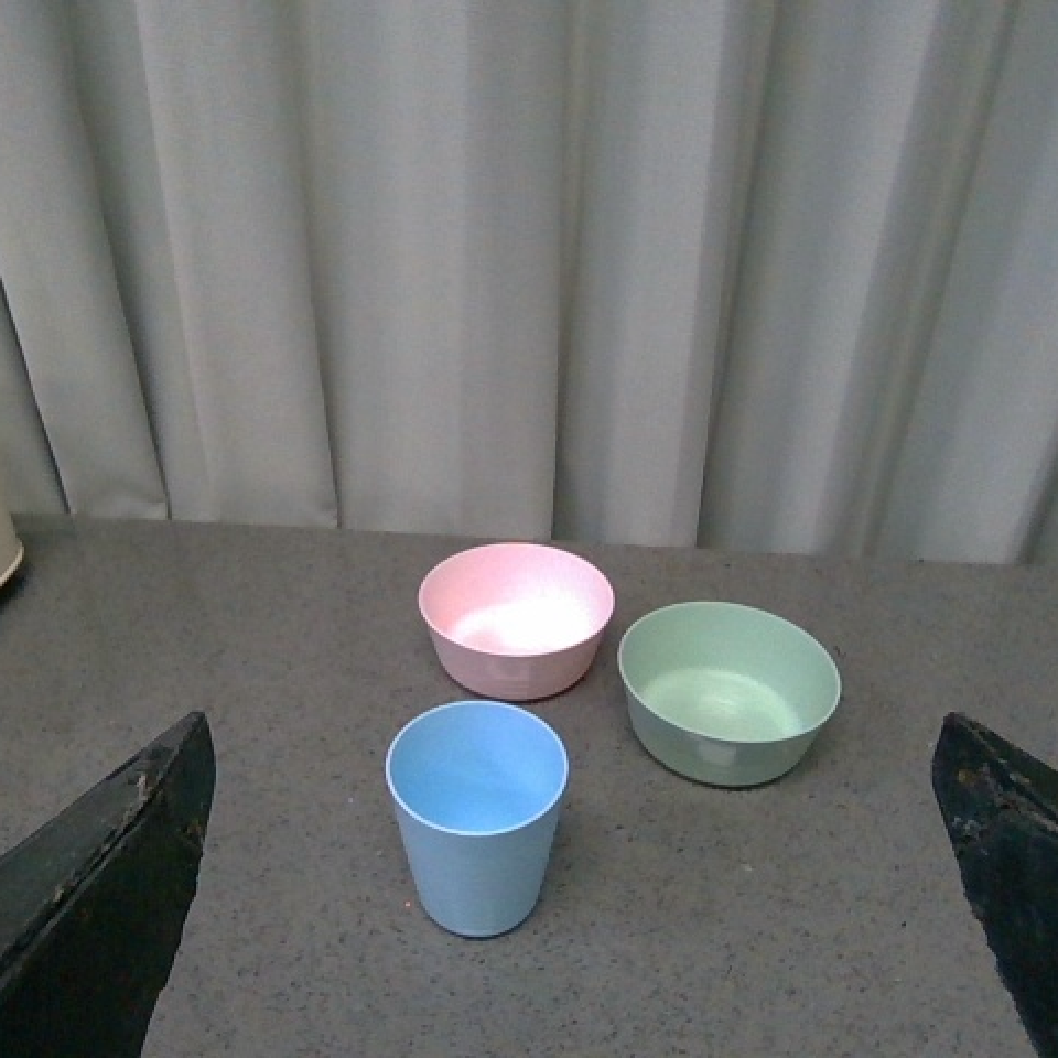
**How wide must the gripper open to fit around the cup located at <474, 770> in inches? Format: JSON**
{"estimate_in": 2.5}

**Need the cup located at <474, 770>'s length. Give it in inches. Format: JSON**
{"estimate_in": 4.0}

